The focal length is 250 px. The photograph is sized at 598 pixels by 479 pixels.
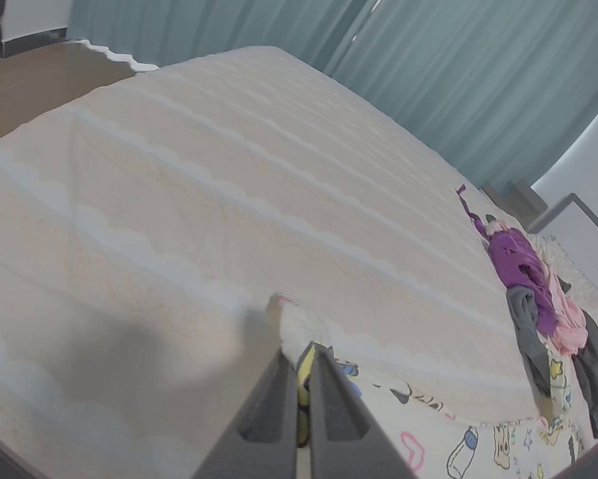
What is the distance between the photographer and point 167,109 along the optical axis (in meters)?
0.195

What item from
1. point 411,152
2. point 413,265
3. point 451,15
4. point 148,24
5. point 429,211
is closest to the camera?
point 413,265

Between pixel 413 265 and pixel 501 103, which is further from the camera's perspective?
pixel 501 103

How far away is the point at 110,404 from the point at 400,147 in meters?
0.687

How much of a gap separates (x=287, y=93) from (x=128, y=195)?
0.383 metres

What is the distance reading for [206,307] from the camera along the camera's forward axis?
11.2 cm

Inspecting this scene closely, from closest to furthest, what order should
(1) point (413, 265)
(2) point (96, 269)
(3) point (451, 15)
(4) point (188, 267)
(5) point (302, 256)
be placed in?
1. (2) point (96, 269)
2. (4) point (188, 267)
3. (5) point (302, 256)
4. (1) point (413, 265)
5. (3) point (451, 15)

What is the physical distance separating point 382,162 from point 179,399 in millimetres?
424

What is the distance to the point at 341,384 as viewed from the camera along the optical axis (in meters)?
0.068

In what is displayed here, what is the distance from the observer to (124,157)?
0.139m

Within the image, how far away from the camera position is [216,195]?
0.528 ft

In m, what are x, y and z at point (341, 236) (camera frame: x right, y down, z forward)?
(0.035, -0.002, 0.201)

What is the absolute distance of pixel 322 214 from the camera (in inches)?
8.19

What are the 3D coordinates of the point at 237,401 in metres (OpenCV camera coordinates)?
(-0.026, 0.068, 0.093)

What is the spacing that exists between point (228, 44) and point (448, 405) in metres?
1.473

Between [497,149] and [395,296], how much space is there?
1.787 meters

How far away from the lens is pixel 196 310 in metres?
0.109

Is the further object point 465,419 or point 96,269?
point 465,419

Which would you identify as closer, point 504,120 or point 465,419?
point 465,419

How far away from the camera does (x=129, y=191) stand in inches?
4.98

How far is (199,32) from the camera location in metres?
0.953

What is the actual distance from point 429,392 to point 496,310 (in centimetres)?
23.3

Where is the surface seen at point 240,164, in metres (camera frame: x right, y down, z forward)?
(-0.049, -0.062, 0.196)
